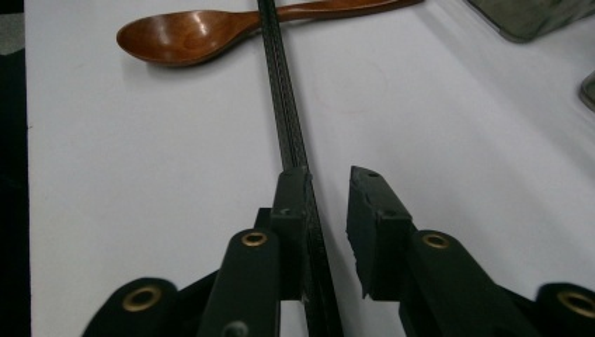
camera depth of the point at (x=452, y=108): 5.9 inches
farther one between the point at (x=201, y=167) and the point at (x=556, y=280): the point at (x=201, y=167)
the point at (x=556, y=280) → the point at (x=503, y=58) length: 4.4 inches
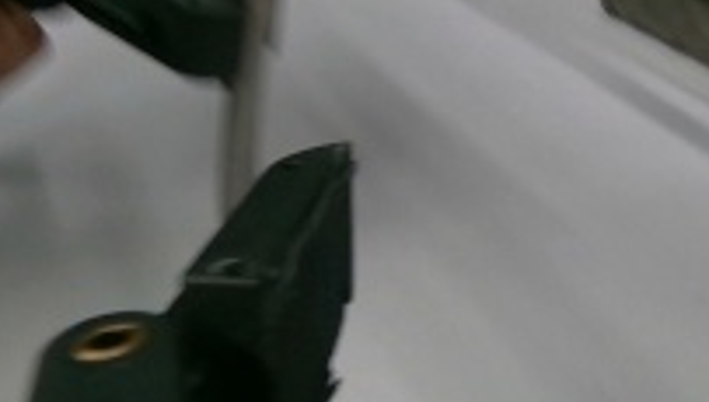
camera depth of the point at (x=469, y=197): 9.9 inches
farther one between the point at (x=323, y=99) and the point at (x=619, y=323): the point at (x=323, y=99)
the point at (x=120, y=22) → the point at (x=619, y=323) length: 5.8 inches
